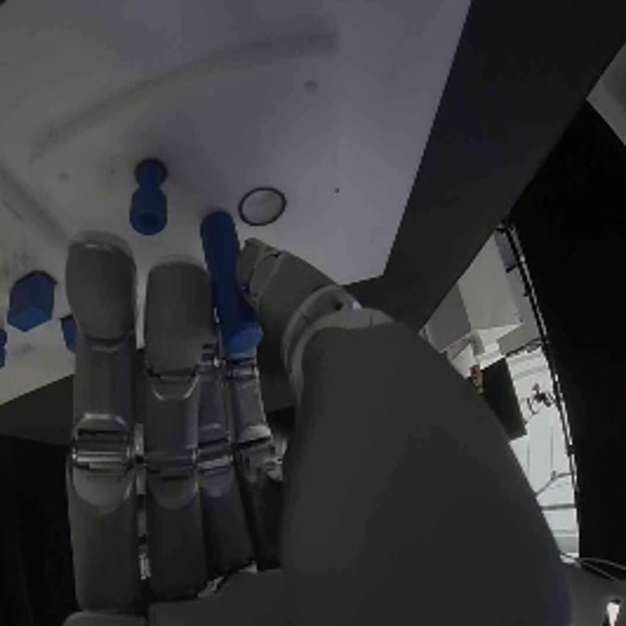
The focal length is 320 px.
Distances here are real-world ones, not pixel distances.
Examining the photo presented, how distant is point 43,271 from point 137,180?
0.226 ft

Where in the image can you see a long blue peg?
[224,264]

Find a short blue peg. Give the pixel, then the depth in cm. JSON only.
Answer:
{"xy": [149, 194], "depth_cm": 10.0}

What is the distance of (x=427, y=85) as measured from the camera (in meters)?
0.117

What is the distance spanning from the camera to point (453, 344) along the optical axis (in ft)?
5.016

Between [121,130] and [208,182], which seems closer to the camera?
[121,130]

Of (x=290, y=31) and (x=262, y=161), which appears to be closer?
(x=290, y=31)

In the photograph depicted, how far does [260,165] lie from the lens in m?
0.127

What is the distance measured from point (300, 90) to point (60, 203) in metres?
0.100

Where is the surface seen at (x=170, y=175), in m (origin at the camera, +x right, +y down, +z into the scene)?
(-0.055, -0.045, 0.116)

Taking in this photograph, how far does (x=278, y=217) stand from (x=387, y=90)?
0.227 ft

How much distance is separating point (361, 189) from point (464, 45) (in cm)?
7.5

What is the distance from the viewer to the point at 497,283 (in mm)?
1512

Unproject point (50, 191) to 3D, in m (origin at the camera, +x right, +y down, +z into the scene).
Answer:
(-0.101, -0.042, 0.098)

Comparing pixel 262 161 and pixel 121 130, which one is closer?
pixel 121 130

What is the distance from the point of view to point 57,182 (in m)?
0.096

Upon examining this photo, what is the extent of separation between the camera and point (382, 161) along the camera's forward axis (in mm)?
148

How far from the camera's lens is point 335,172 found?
14.5 centimetres

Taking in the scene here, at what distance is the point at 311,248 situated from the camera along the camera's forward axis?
0.619ft
